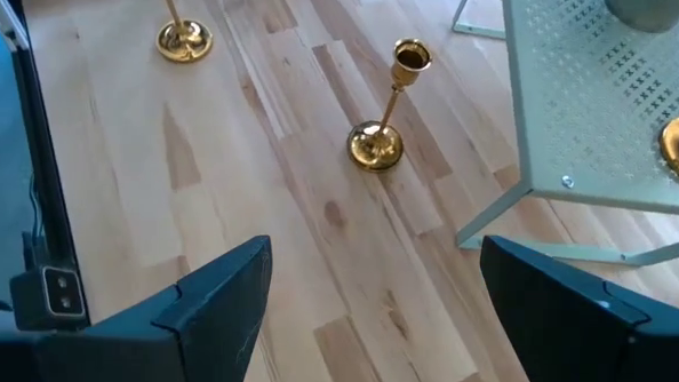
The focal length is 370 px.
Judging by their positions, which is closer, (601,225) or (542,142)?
(542,142)

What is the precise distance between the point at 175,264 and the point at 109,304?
2.63 inches

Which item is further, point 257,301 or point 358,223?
point 358,223

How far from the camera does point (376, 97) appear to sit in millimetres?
469

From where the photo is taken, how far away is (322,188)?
0.42m

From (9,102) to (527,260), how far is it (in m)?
0.55

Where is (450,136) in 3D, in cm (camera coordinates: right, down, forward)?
(13.9, -6.8, 45.7)

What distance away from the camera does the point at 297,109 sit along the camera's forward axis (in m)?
0.45

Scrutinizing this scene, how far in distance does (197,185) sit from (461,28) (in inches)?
16.42

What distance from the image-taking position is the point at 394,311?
0.37 m

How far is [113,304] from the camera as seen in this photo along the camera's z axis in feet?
1.16

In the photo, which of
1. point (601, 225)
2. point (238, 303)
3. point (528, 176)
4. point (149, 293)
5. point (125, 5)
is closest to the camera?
point (238, 303)

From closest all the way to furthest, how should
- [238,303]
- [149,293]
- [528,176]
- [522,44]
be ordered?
[238,303]
[528,176]
[522,44]
[149,293]

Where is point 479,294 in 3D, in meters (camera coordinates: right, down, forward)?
(0.148, 0.109, 0.387)

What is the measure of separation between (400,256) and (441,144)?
0.15 m

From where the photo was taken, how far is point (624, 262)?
0.41m

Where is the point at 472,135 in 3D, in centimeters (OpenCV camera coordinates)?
(16.8, -7.0, 46.1)

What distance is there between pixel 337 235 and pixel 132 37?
36.4 centimetres

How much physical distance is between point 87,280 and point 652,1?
582 mm

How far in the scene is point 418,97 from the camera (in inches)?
18.68

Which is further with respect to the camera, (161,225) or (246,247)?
(161,225)

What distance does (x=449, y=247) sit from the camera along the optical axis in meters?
0.40

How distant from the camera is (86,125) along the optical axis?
1.379 feet
